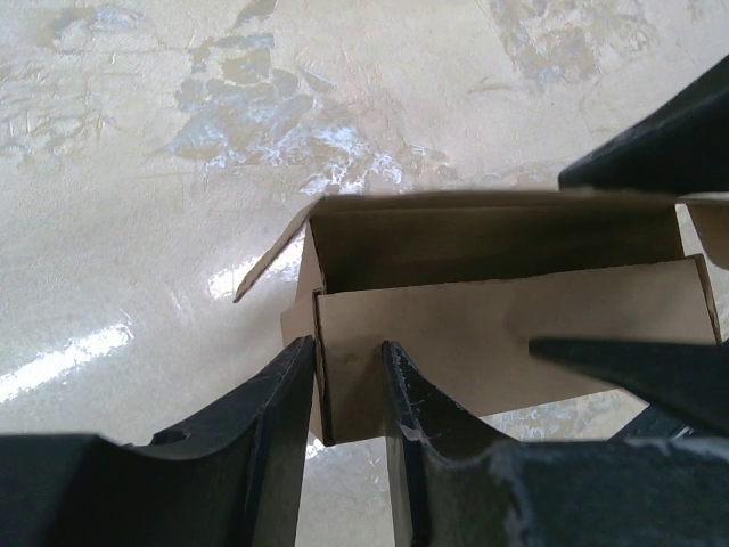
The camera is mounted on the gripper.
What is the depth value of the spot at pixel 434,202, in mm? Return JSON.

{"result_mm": 156}

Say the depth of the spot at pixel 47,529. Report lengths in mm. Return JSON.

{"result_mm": 31}

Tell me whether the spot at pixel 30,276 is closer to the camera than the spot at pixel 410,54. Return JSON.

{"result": true}

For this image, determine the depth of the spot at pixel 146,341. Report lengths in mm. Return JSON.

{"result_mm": 212}

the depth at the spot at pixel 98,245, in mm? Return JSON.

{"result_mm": 213}

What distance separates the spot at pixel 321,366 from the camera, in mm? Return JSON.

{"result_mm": 145}

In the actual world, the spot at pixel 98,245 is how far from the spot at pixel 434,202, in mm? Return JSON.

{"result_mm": 165}

